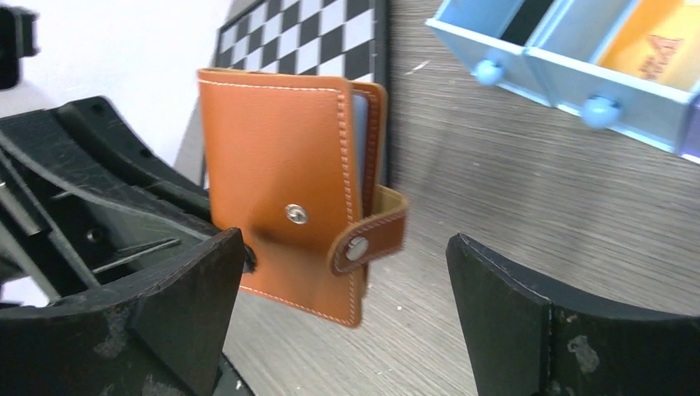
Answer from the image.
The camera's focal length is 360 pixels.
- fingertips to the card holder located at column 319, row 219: 1.8 centimeters.
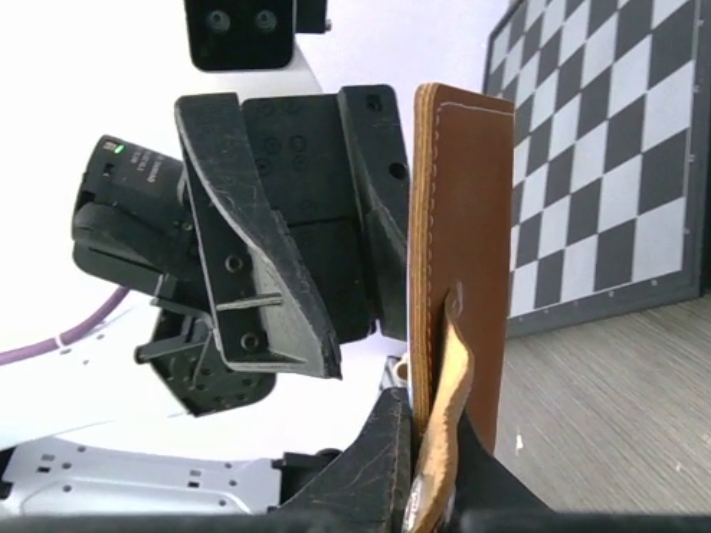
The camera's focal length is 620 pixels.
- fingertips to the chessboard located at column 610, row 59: 31.0 centimeters.
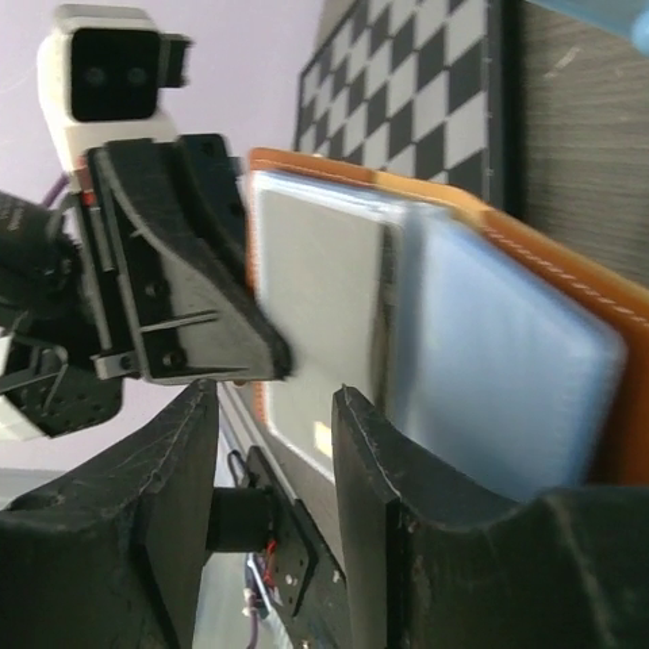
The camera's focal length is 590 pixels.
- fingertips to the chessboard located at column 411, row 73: 34.6 centimeters.
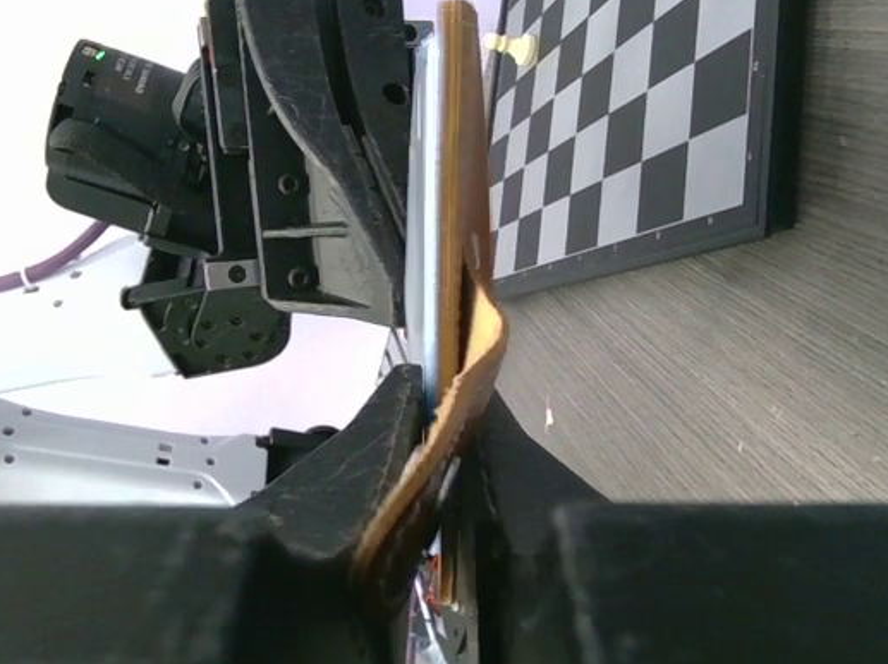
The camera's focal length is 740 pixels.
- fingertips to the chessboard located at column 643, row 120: 24.3 centimeters.
